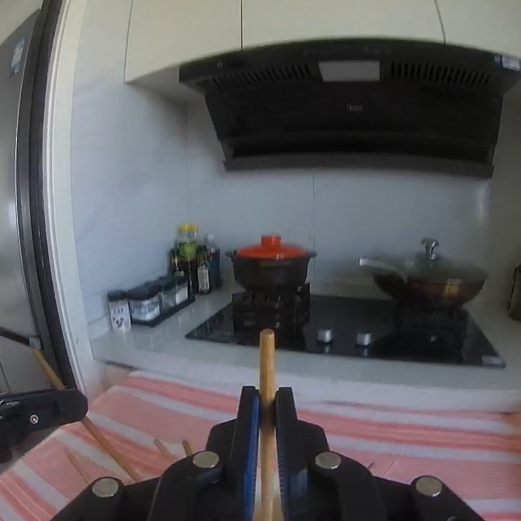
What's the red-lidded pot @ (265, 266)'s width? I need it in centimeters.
Probably around 15.0 centimeters.
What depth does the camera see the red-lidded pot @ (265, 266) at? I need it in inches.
I'd say 32.5 inches.
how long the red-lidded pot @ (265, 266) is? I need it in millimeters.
Best guess, 217 millimeters.
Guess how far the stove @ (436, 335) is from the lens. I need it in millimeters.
I'd estimate 722 millimeters.
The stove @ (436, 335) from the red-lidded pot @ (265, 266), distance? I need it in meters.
I get 0.466 meters.
